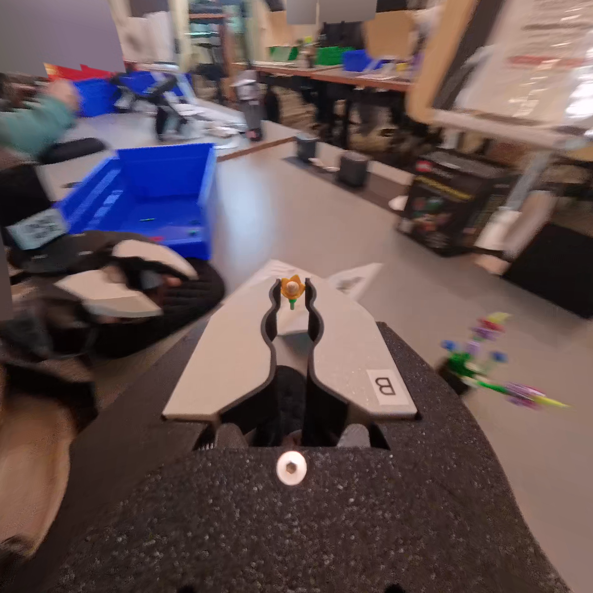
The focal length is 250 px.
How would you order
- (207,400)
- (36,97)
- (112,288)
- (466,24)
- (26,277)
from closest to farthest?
(207,400), (112,288), (26,277), (466,24), (36,97)

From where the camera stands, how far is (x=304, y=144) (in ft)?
2.190

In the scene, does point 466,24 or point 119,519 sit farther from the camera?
point 466,24

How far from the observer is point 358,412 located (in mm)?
65

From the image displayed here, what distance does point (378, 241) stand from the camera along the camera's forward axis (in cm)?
45.7

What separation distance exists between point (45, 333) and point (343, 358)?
33.0cm

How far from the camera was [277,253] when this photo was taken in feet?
1.441

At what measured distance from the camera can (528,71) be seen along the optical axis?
0.339 m

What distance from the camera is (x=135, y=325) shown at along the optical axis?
0.316 metres

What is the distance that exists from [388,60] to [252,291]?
2291 mm

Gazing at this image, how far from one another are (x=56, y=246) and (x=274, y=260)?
267 millimetres

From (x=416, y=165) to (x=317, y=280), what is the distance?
0.378 meters

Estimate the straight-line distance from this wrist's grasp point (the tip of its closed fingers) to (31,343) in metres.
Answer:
0.306

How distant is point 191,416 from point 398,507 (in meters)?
0.049

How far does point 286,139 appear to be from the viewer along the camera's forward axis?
82.6cm

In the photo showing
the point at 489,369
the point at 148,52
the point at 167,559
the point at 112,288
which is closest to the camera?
the point at 167,559

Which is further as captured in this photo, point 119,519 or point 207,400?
point 207,400

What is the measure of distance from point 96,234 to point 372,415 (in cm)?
31.6

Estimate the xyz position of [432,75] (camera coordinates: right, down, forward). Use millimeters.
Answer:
(232, -378, 425)

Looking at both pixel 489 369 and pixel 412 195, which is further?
pixel 412 195

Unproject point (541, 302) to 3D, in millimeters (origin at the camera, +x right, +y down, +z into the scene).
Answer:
(346, 8, 351)

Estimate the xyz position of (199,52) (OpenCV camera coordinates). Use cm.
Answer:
(-158.7, -399.3, 407.9)

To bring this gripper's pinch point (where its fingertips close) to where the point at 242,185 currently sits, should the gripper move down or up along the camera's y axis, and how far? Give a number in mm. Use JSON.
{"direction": "up", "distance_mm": 269}

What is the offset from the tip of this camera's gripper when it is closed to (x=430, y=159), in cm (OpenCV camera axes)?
(20.1, -19.5, 22.5)

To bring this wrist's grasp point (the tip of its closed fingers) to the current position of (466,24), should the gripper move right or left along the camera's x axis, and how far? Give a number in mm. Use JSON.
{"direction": "right", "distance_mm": 258}

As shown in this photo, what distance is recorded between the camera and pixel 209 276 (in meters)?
0.376

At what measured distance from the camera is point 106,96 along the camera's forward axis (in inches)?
43.34
